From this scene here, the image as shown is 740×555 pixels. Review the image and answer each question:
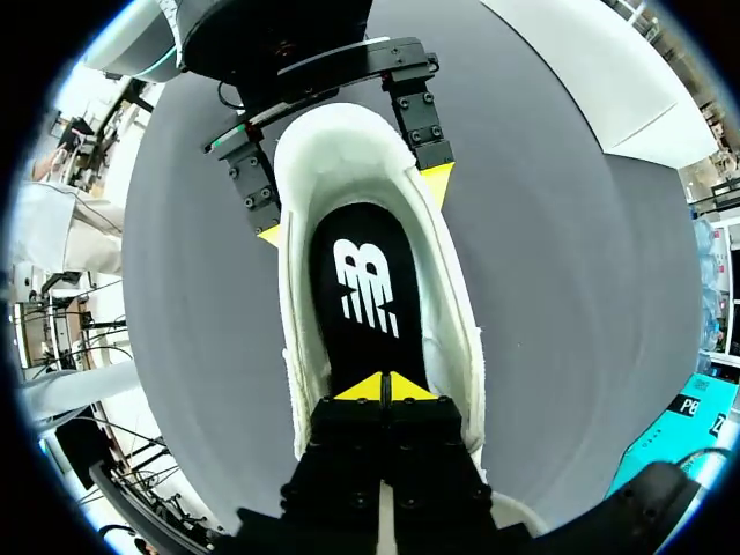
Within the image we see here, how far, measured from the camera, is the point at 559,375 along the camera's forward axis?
164 mm

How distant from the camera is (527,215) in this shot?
0.553ft

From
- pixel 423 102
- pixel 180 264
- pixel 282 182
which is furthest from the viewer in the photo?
pixel 180 264

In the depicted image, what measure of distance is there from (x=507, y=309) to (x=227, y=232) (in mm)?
248

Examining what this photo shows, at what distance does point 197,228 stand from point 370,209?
0.650 feet

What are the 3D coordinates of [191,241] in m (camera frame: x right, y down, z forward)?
(-0.203, -0.045, 0.188)

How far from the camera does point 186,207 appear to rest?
190mm

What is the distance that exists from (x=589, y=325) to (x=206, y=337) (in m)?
0.362

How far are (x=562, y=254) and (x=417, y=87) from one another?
16.9 centimetres

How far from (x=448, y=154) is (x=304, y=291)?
10.2cm

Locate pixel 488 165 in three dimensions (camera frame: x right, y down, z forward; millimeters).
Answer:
(83, -98, 171)

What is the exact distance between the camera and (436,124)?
0.357ft

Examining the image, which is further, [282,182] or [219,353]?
[219,353]

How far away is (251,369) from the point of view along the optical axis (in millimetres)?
181

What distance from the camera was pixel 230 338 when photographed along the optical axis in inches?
7.21

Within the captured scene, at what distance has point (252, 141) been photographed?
0.099 metres

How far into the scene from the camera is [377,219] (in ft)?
0.408

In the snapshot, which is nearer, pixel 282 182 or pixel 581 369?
pixel 282 182

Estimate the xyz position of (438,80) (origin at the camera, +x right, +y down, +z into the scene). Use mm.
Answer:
(51, -203, 174)

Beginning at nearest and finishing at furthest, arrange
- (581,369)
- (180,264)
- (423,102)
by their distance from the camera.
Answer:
(423,102), (581,369), (180,264)

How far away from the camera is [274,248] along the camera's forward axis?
0.594 feet

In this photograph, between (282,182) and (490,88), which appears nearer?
(282,182)

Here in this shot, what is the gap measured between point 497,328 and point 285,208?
0.532ft
